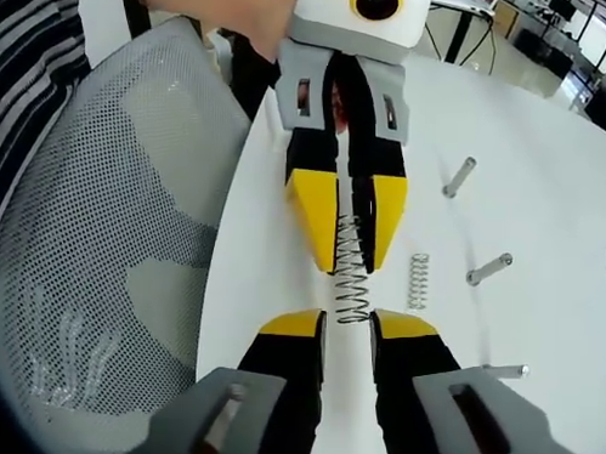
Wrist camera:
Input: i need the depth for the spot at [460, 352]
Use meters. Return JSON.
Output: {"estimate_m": 0.185}
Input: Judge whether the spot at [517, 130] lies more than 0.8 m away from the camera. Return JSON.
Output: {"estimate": false}
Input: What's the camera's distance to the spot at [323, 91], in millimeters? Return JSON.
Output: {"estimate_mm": 128}
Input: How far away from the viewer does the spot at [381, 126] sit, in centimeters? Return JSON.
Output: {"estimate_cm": 13.0}
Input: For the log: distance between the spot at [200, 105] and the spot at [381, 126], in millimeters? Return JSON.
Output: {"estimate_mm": 217}
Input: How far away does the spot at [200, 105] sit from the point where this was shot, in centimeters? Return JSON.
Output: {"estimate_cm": 25.1}
